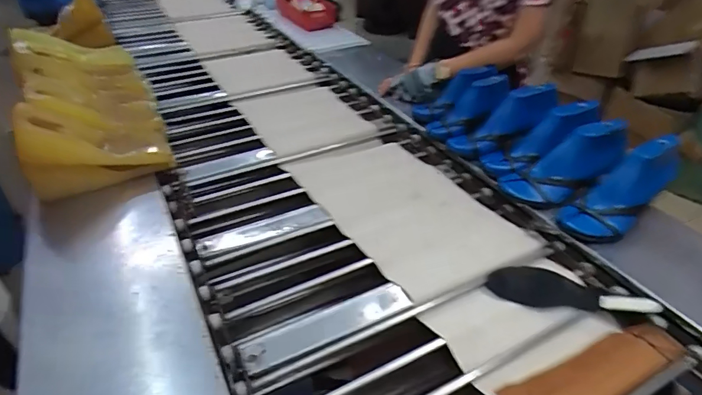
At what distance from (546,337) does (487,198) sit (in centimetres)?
33.7

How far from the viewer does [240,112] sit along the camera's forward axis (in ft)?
4.19

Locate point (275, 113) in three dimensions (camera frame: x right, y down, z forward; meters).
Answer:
(-0.221, -0.247, 1.259)

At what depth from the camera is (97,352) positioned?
25.05 inches

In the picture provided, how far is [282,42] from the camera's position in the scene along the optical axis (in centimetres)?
173.2

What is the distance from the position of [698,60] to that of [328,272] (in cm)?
236.8

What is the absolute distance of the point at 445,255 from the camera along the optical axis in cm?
79.3

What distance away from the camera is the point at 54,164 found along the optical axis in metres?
0.85

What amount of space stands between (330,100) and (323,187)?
0.47 metres

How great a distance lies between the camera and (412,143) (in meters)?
1.11

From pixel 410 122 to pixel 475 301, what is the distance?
59.2 cm

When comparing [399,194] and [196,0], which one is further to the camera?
[196,0]

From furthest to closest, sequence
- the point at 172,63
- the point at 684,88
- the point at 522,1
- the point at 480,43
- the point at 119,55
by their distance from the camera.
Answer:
the point at 684,88, the point at 172,63, the point at 119,55, the point at 480,43, the point at 522,1

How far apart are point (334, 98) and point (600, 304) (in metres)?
0.93

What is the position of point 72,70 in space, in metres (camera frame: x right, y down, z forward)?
(-0.754, -0.344, 1.166)

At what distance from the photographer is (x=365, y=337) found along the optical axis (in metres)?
0.67

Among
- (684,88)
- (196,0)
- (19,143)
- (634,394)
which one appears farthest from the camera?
(196,0)

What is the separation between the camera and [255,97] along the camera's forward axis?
137.4 cm

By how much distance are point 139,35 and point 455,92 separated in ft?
5.65

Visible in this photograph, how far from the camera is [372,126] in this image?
46.90 inches

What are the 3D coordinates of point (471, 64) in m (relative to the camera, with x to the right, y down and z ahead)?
(0.321, -0.354, 1.148)

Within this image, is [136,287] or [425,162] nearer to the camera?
[136,287]

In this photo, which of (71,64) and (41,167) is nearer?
(41,167)
